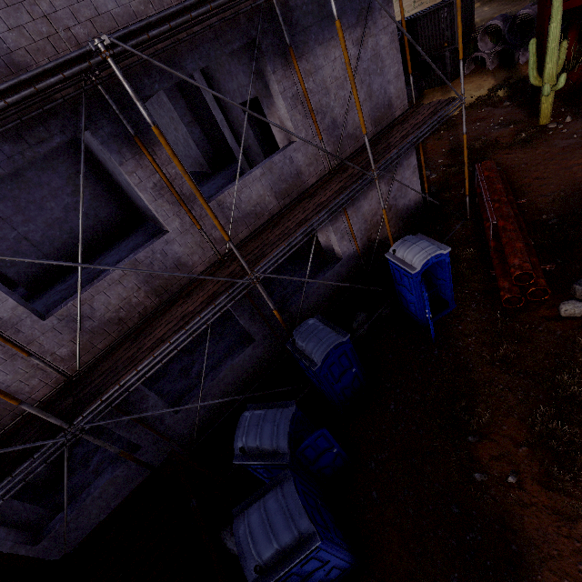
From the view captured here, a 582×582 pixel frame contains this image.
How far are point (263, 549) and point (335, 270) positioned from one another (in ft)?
24.4

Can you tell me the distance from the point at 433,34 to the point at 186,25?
23448mm

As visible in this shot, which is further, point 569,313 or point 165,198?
point 569,313

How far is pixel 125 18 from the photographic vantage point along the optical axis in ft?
16.2

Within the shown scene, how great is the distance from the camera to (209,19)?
5.45 metres

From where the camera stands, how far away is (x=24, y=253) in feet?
36.5

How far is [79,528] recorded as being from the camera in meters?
7.29

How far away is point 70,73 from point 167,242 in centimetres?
330

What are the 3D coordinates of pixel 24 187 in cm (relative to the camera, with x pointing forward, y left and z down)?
(1058, 970, -375)

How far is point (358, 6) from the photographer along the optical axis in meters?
7.39

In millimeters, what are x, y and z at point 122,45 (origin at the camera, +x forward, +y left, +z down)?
(3693, 2141, -3111)

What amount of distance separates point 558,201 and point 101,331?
555 inches

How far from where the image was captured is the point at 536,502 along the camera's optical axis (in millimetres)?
5113

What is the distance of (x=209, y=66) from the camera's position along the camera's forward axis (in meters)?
8.86

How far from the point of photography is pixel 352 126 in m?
8.43

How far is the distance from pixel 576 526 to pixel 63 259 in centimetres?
1650

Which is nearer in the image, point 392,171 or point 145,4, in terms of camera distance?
point 145,4

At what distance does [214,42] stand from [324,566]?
971 centimetres

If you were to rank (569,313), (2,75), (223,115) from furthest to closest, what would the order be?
(223,115), (569,313), (2,75)

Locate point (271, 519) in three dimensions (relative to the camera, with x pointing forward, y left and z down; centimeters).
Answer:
(439, 29, 345)

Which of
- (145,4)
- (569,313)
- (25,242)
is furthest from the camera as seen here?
(25,242)

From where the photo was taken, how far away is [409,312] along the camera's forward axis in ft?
29.0

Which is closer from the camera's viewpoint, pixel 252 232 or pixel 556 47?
pixel 252 232
